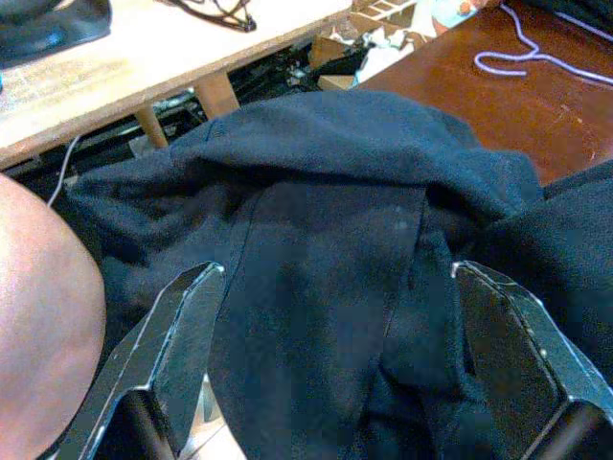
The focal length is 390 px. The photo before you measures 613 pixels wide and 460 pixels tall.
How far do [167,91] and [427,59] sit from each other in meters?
0.257

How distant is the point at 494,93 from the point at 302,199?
267mm

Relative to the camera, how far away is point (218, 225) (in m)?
0.209

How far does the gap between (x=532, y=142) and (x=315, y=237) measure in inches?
9.48

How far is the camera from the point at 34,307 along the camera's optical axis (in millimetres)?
130

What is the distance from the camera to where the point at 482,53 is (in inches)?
15.83

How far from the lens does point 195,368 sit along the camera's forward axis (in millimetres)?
87

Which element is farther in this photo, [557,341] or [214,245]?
[214,245]

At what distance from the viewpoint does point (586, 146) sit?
322 millimetres

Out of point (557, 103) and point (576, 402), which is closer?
point (576, 402)

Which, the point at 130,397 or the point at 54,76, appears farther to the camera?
the point at 54,76

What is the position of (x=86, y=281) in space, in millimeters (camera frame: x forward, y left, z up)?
(156, 89, -21)

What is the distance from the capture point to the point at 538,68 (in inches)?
15.31

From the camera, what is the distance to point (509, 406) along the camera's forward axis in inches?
3.18

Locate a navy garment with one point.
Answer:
[326, 219]

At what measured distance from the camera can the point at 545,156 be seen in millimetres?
314

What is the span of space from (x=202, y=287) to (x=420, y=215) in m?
0.118

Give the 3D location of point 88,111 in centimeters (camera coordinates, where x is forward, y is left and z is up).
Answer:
(31.9, 18.0, 9.7)
